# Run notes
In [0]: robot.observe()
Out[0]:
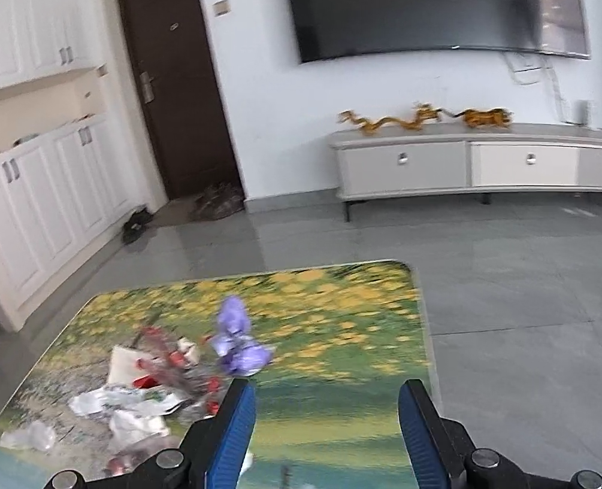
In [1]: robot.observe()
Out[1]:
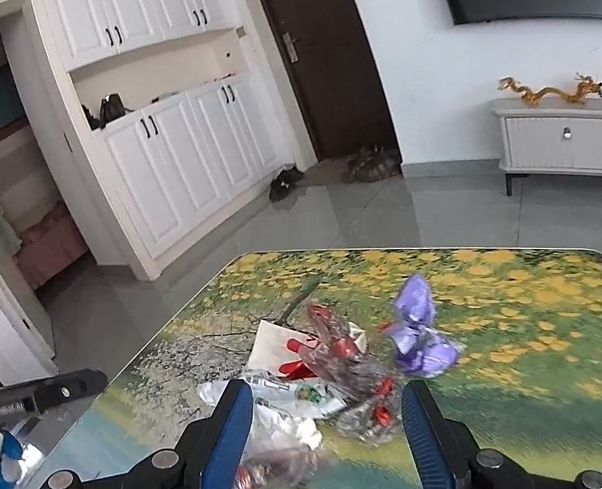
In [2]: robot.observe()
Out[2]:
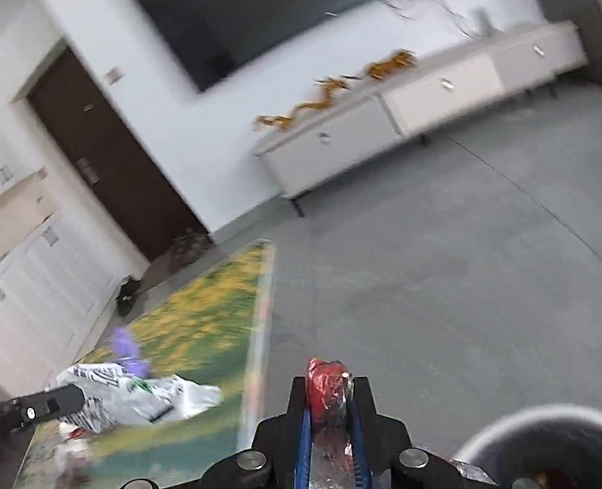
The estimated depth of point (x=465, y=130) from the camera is 1.70 meters.
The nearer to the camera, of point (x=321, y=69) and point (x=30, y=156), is point (x=321, y=69).
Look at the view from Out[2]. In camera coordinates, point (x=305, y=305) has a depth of 1.22 meters.
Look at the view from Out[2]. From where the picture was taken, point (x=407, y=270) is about 1.08 meters away.
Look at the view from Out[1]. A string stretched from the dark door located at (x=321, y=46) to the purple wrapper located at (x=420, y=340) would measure 2.69 meters.
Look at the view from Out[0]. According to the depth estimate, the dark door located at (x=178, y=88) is 2.53 meters from the camera.
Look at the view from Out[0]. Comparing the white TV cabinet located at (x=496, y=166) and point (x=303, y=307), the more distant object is the white TV cabinet located at (x=496, y=166).
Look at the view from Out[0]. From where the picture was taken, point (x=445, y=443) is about 0.07 meters away.
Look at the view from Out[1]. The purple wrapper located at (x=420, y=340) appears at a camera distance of 0.28 meters.
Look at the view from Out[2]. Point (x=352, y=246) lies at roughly 1.37 meters from the camera.
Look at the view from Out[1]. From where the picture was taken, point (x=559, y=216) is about 1.22 meters away.
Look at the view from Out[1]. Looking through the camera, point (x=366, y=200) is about 1.96 meters away.
